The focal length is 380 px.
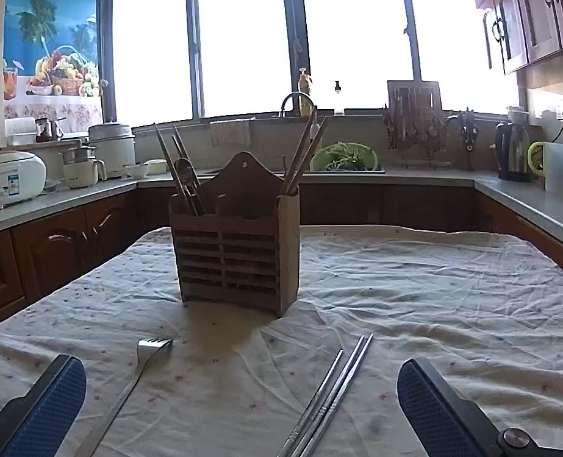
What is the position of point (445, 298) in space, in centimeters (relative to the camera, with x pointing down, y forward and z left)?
(8.7, 44.7, -21.3)

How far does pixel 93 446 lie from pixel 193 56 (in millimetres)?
2358

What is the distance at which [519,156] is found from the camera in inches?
48.99

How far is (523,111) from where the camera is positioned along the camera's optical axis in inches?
65.91

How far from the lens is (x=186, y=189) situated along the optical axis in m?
0.48

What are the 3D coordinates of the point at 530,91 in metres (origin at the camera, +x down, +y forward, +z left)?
(-0.783, 1.686, -1.429)

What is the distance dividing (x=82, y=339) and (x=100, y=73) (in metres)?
2.44

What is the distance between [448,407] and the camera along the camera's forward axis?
0.272 feet

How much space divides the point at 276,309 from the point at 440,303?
205mm

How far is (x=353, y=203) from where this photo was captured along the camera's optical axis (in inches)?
55.72

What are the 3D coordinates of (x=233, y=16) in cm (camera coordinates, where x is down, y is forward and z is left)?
(-132.7, 206.8, 26.1)

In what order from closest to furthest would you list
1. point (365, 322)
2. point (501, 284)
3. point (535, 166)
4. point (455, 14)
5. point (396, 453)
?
point (396, 453)
point (365, 322)
point (501, 284)
point (535, 166)
point (455, 14)

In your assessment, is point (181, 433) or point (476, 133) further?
point (476, 133)

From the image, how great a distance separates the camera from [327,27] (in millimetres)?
1953

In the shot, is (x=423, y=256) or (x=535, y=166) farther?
(x=535, y=166)

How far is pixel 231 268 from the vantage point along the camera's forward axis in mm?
438

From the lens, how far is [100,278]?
0.55 metres

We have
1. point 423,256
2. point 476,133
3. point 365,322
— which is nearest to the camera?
point 365,322

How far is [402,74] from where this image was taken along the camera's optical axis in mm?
1908

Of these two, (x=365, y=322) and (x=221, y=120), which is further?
(x=221, y=120)

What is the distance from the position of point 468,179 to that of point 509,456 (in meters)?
1.41

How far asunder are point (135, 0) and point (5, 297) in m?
2.21

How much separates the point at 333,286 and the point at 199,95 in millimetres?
2024
